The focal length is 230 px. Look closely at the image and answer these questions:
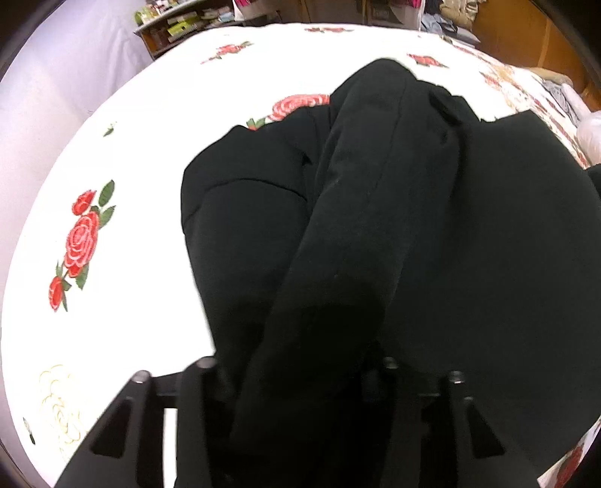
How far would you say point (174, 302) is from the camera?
0.552ft

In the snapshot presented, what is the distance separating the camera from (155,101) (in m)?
0.316

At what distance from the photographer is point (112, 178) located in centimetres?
23.9

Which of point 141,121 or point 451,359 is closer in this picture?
point 451,359

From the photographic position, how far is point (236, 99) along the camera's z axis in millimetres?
279

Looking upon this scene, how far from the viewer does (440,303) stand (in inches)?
5.38

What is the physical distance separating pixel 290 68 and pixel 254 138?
1.009 feet

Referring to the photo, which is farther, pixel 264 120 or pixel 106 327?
pixel 264 120

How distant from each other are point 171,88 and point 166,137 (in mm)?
216

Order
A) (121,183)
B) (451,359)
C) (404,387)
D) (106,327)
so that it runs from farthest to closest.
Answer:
(121,183) → (106,327) → (451,359) → (404,387)

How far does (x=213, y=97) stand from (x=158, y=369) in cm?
38.4

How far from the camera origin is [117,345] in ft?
0.515

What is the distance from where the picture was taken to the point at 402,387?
0.213 feet

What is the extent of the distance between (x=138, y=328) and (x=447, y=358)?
0.817 ft

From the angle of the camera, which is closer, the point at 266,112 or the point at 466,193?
the point at 466,193

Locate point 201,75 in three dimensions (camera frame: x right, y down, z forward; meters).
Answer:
(-0.203, -0.392, 0.348)

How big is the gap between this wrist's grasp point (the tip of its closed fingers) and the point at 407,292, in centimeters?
7.7

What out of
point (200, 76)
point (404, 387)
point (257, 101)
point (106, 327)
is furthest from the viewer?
point (200, 76)

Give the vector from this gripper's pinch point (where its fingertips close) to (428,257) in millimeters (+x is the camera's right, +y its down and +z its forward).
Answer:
(92, -35, 10)

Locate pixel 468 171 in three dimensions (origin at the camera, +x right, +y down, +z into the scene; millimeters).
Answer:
(140, -70, 139)

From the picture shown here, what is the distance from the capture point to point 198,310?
6.45 inches

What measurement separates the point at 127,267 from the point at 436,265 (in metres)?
0.272

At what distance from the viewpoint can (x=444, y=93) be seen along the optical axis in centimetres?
15.1

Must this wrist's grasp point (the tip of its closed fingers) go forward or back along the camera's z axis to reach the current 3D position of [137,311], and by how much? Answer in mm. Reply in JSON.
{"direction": "forward", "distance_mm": 38}

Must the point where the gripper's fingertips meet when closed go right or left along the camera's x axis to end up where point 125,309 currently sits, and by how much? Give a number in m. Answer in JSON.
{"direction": "left", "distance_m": 0.160}

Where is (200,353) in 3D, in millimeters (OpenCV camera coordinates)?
(-71, 71, 151)

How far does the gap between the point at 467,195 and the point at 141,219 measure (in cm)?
31.0
